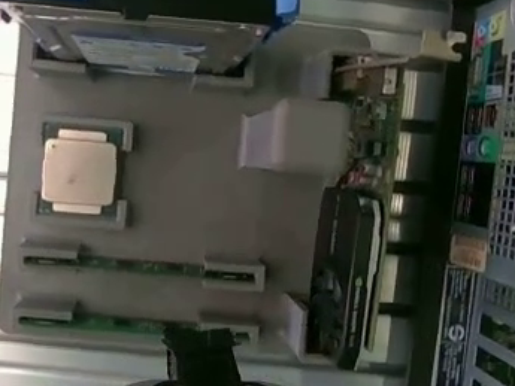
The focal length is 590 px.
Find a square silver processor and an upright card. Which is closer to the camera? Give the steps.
Square silver processor: pixel (75, 171), depth ≈ 34.9 cm
Upright card: pixel (351, 249), depth ≈ 29.8 cm
Comparison: 29.8 < 34.9
Closer to the camera: upright card
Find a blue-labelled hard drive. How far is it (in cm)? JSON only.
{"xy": [139, 19], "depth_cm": 21.5}
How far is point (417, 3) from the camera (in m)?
0.378
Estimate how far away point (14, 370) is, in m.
0.374
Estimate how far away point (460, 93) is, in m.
0.358
